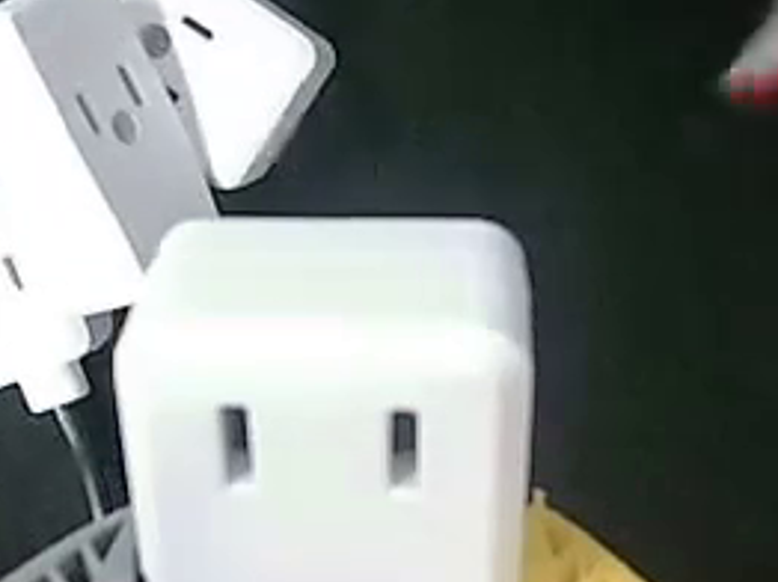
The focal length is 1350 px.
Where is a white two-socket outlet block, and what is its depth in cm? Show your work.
Location: (325, 375)
Endpoints: (138, 518), (521, 518)
Span in pixels = 521 - 138 = 383 px
Physical span ≈ 3.2 cm
Depth = focal length · physical span / span in pixels = 1350 · 3.2 / 383 = 11.3 cm
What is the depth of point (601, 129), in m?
0.237
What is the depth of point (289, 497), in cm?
11.1
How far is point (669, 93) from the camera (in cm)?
23.4
